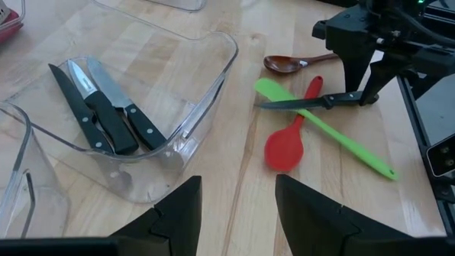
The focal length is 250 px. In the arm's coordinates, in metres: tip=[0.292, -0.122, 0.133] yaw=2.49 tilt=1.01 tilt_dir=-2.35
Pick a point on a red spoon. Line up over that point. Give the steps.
Red spoon: pixel (288, 137)
Where the gripper would land: (198, 251)
Error right in the picture ~ 0.097 m
Error up in the picture ~ 0.122 m
Picture right, in the arm's axes = (cos(yaw), sin(yaw)) = (cos(2.49), sin(2.49)) = (-0.795, 0.606)
Picture up, in the arm's axes = (-sin(yaw), cos(yaw)) = (-0.606, -0.795)
Move = error right * picture right + error up * picture up = 0.097 * (-0.795, 0.606) + 0.122 * (-0.606, -0.795) = (-0.151, -0.038) m
Target = tip + move = (0.292, -0.122) + (-0.151, -0.038) = (0.141, -0.160) m
Distance to move = sqrt((-0.151)**2 + (-0.038)**2) = 0.156 m
Already lined up (within 0.02 m)? 0.156 >= 0.02, so no
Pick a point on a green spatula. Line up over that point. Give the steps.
Green spatula: pixel (327, 129)
Where the gripper would land: (198, 251)
Error right in the picture ~ 0.149 m
Error up in the picture ~ 0.140 m
Picture right, in the arm's axes = (cos(yaw), sin(yaw)) = (cos(2.49), sin(2.49)) = (-0.795, 0.606)
Picture up, in the arm's axes = (-sin(yaw), cos(yaw)) = (-0.606, -0.795)
Move = error right * picture right + error up * picture up = 0.149 * (-0.795, 0.606) + 0.140 * (-0.606, -0.795) = (-0.203, -0.021) m
Target = tip + move = (0.292, -0.122) + (-0.203, -0.021) = (0.089, -0.143) m
Distance to move = sqrt((-0.203)**2 + (-0.021)**2) = 0.204 m
Already lined up (within 0.02 m)? 0.204 >= 0.02, so no
